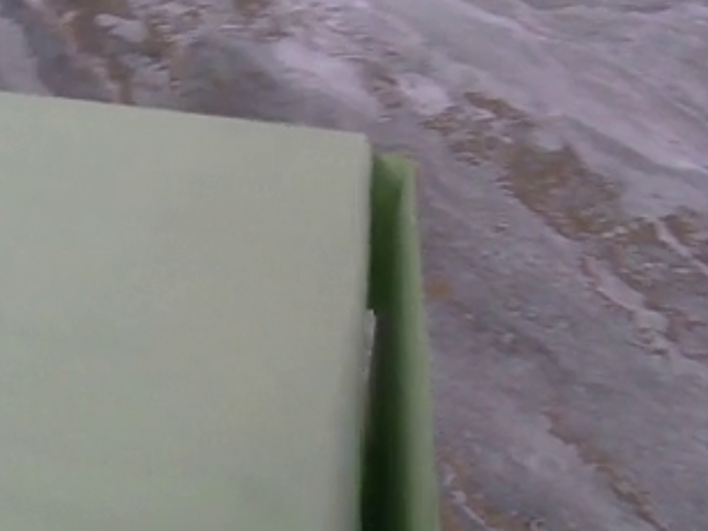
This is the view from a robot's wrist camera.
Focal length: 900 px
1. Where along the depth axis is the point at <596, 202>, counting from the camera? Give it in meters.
0.270 m
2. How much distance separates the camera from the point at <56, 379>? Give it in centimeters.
6.6 cm
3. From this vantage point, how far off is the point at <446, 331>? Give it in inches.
9.6 in
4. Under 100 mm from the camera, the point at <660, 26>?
Nope
